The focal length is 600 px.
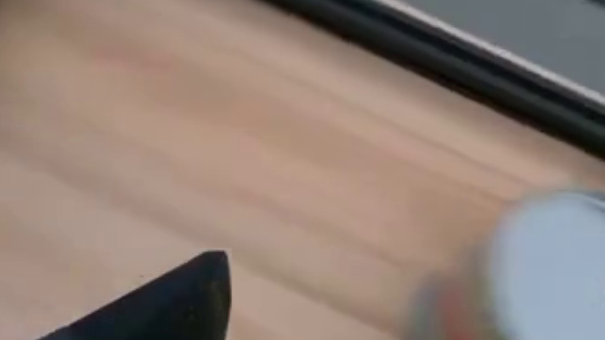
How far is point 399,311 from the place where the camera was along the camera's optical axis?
0.273 m

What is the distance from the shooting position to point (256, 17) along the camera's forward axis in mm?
333

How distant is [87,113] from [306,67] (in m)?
0.111

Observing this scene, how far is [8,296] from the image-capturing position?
0.265 metres

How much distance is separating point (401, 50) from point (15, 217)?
0.203 m

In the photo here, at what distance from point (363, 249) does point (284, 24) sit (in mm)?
134

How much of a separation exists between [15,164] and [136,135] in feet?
0.178

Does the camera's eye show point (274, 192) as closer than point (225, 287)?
No

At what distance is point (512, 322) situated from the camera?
0.176 meters

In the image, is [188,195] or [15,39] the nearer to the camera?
[188,195]

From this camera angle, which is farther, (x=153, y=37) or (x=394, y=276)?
(x=153, y=37)

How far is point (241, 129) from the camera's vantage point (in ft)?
1.000

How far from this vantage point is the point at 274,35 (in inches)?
12.96

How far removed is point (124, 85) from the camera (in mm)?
310

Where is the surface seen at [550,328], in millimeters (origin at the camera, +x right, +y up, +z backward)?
(76, -49, -174)

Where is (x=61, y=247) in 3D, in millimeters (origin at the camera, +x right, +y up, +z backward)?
(-104, -34, -275)

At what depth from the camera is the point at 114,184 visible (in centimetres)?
28.8
